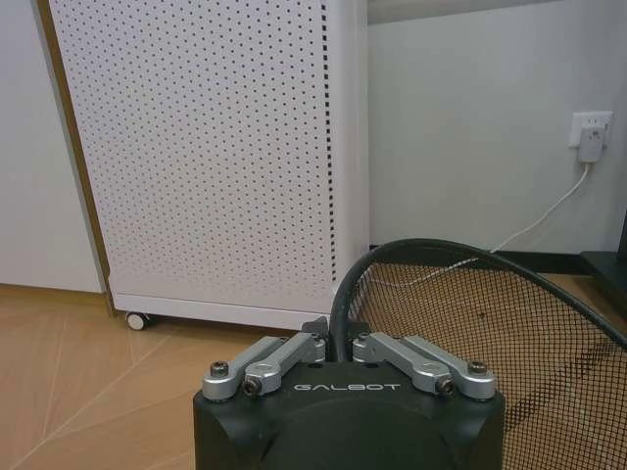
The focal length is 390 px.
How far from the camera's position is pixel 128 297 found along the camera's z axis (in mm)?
873

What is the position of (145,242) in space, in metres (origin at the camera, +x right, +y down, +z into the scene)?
(-0.352, 0.002, 0.809)

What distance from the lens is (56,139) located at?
83.0cm

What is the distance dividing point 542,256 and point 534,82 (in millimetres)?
466

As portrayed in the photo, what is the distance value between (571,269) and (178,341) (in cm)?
105.1

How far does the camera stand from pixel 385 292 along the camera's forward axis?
1.03 metres

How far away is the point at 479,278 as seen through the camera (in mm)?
1075

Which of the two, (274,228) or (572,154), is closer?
(274,228)

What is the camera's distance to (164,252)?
80.4cm

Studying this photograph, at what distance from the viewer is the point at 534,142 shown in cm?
100.3

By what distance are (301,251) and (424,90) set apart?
2.068 feet

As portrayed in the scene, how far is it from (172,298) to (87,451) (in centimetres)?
32.4

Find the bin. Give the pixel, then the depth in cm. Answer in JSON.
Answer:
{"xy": [470, 323], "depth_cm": 86.1}

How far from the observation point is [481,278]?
107.4 cm

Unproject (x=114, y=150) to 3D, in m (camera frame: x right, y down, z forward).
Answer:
(-0.393, -0.180, 0.760)

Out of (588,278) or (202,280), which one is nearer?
(202,280)

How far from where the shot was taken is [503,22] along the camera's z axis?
0.94 m
